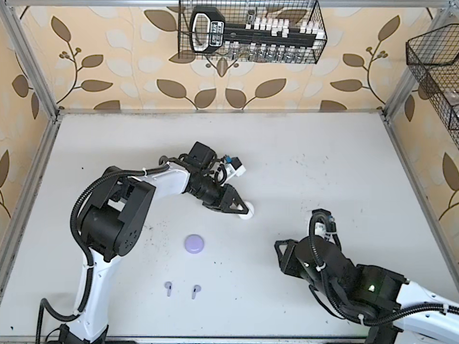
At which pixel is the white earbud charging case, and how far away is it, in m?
(250, 214), 0.929 m
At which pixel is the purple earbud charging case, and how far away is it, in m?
(192, 243), 0.917 m
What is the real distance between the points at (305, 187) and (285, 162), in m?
0.098
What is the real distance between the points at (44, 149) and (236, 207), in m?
0.686
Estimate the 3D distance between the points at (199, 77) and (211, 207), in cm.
46.1
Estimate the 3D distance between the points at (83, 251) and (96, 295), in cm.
9.6
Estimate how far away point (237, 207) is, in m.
0.933
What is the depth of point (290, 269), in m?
0.703
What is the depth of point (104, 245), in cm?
57.4
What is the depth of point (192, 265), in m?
0.897
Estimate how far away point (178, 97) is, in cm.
123.4
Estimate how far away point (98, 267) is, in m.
0.590
